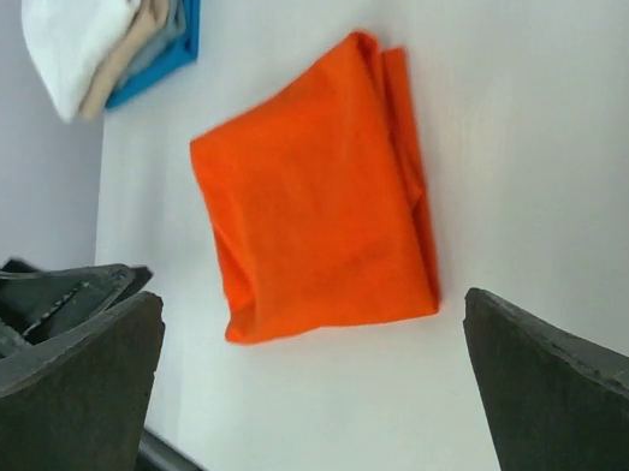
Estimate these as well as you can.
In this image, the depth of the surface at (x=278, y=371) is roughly 0.448m.
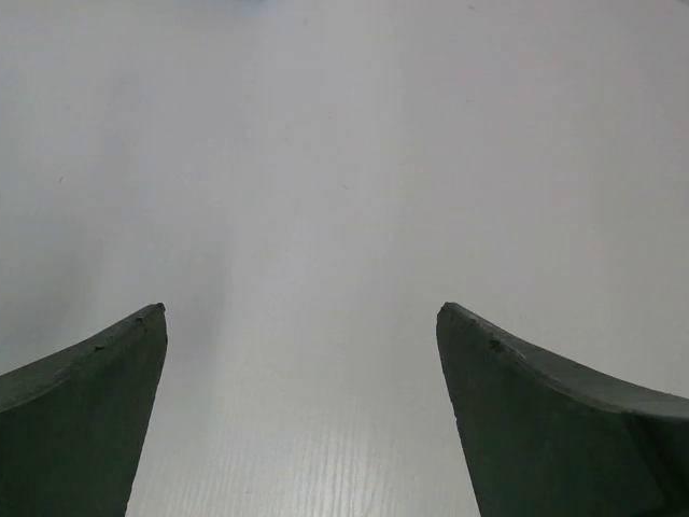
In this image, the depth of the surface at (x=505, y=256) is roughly 0.353m.
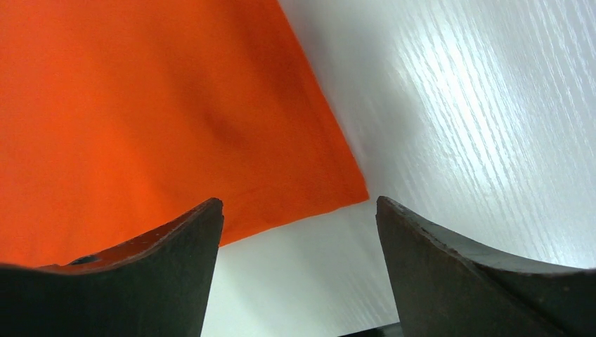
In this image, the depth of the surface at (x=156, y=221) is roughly 0.222m.
